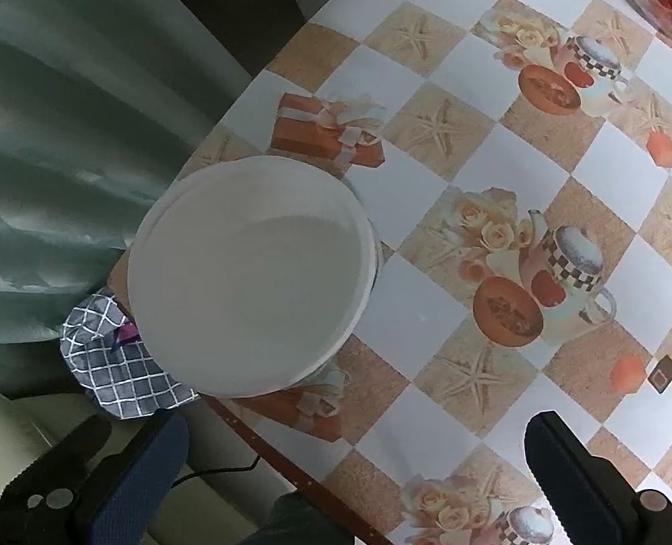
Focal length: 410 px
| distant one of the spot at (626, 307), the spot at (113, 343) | The spot at (113, 343) |
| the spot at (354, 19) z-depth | 30.7 centimetres |
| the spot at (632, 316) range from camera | 22.9 centimetres |
